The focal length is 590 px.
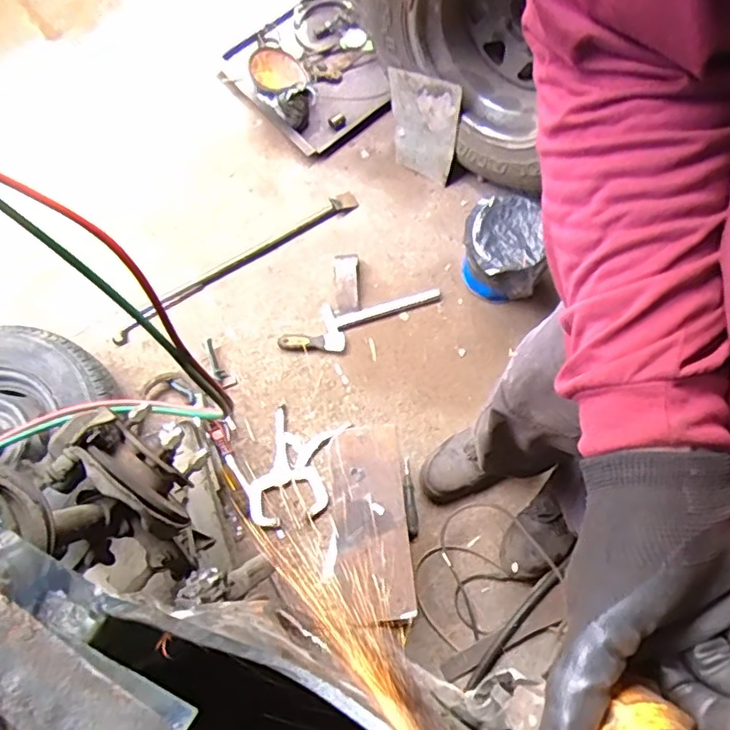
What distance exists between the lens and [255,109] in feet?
5.34

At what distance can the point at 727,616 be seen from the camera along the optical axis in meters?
0.31

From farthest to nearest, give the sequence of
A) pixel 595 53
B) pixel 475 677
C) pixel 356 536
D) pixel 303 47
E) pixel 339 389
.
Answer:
pixel 303 47, pixel 339 389, pixel 475 677, pixel 356 536, pixel 595 53

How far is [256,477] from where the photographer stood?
130.5 cm

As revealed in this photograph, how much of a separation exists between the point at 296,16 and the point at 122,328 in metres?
1.12

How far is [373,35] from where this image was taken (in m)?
1.43

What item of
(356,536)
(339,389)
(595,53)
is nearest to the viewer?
(595,53)

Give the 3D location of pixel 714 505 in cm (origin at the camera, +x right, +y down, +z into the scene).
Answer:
(17.1, 6.9, 29.2)

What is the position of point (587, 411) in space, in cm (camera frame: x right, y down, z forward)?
(12.0, 2.5, 31.9)

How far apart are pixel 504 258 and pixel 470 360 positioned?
10.03 inches

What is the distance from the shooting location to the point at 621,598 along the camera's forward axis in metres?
0.27

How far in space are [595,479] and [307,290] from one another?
47.56 inches

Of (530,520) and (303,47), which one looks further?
(303,47)

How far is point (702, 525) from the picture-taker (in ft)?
0.94

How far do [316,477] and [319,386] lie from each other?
21.1 centimetres

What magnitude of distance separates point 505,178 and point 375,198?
1.095 feet

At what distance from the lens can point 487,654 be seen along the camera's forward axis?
3.828ft

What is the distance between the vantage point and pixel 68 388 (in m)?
1.22

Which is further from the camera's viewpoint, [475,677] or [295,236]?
[295,236]

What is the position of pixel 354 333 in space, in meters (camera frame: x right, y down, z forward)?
(-0.025, -0.074, 1.404)

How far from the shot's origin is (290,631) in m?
0.43

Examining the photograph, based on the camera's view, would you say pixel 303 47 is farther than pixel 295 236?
Yes

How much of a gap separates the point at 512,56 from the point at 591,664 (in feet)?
4.79
